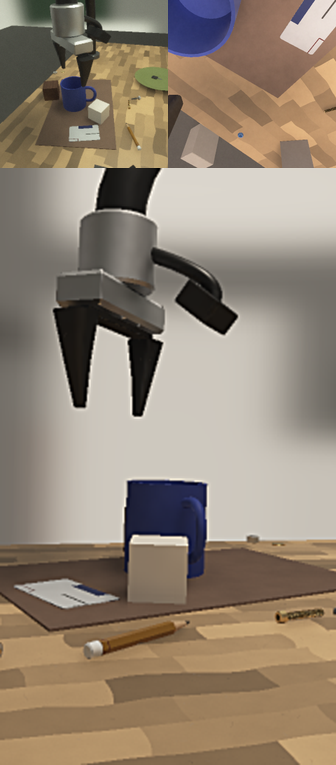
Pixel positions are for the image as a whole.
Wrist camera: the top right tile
**Question:** Is it point (x=237, y=137) or the mug at (x=184, y=8) that's closer to the camera?
**Answer:** the mug at (x=184, y=8)

**Question:** In this image, which is closer: the card at (x=318, y=15) or the nut at (x=240, y=135)?
**Answer:** the card

**Question:** depth of point (x=183, y=136)
Use m.
**Answer:** approx. 1.943m

